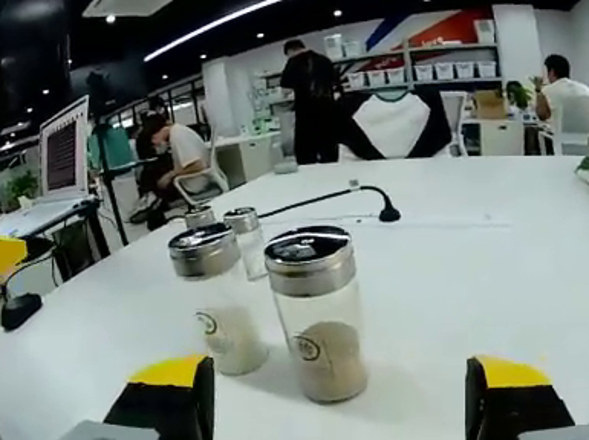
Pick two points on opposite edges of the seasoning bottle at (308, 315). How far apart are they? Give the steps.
Physical size ≈ 4.9 cm
Opposite edges: (280, 320), (360, 308)
Size in the image = √((360 - 280)² + (320 - 308)²) = 81 px
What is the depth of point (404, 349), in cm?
25.3
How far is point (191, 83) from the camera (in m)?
5.393
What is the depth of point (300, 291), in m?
0.173
